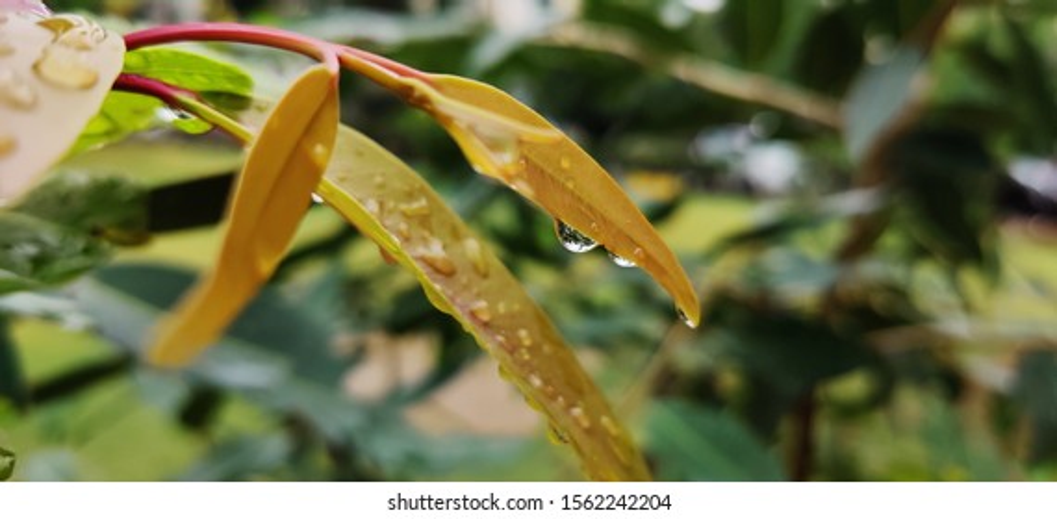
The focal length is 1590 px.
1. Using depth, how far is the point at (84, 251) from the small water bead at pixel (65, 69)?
0.091m.
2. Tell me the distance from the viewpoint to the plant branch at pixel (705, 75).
0.517m.
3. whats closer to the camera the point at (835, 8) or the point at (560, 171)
The point at (560, 171).
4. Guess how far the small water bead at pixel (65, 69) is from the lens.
0.204m.
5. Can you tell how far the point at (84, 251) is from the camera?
0.289m.
